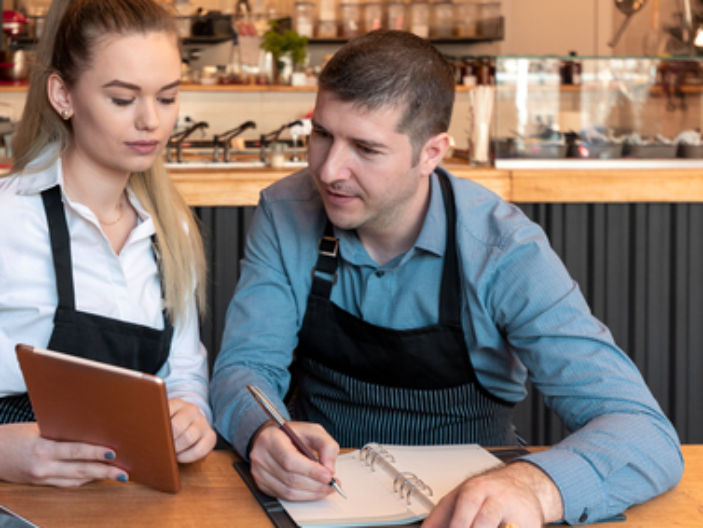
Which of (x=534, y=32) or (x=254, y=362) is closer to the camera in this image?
(x=254, y=362)

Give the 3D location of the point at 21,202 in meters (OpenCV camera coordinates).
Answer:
(-0.51, -0.09, 1.57)

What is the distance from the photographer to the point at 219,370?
163 cm

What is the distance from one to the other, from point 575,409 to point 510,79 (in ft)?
6.65

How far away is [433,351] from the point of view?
166cm

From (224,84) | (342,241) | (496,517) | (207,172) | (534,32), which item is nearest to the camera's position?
(496,517)

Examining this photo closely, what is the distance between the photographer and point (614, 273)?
3365 mm

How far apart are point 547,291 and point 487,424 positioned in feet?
1.03

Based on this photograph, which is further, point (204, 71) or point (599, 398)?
point (204, 71)

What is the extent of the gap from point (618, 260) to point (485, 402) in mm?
1762

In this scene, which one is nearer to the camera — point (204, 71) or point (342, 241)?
point (342, 241)

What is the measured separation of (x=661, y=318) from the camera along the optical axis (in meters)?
3.38

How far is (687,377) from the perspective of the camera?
342 centimetres

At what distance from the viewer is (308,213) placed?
5.79ft

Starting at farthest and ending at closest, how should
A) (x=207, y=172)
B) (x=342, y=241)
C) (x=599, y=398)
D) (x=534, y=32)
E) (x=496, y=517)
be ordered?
(x=534, y=32)
(x=207, y=172)
(x=342, y=241)
(x=599, y=398)
(x=496, y=517)

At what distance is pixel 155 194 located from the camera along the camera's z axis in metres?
1.70

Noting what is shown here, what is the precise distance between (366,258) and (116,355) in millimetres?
433

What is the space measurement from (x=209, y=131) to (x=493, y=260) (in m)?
5.18

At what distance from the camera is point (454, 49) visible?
23.6ft

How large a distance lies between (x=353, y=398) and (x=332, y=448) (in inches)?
21.1

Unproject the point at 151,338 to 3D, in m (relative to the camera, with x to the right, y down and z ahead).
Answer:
(-0.32, 0.12, 1.62)

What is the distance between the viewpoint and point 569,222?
3331 mm

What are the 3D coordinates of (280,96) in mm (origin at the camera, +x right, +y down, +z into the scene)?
(-456, -1075, 6632)
